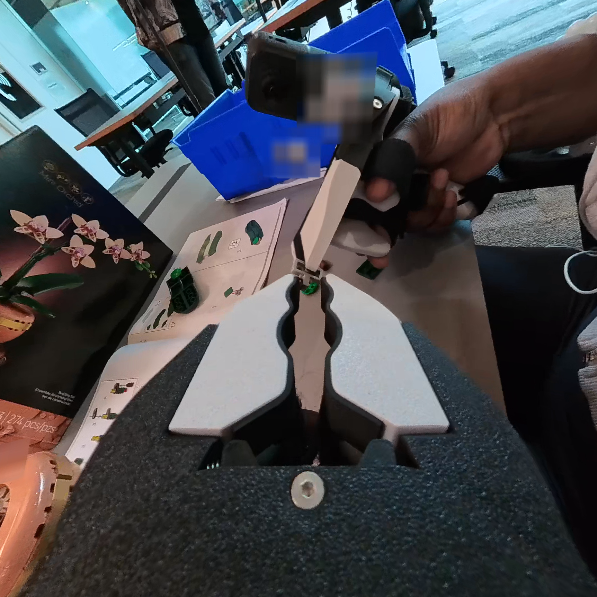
Q1. Depth ordering question: the surface at (107,146) in front of the surface at (416,203) relative to the camera?
A1. nope

Q2. dist the surface at (408,209) to the surface at (495,210)? Answer in cm. Roughly is fine.
A2. ~116 centimeters

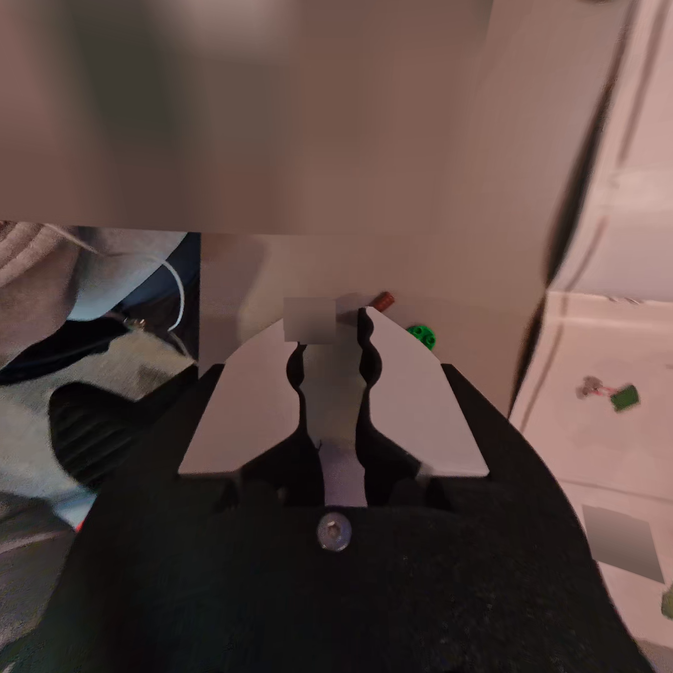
Q3. Depth ordering question: the surface at (586,376) in front of the surface at (271,375) relative to the camera?
A3. nope

Q4. dist the surface at (386,382) to the surface at (631,34)? Answer in cm. Roughly is fine.
A4. ~15 centimeters

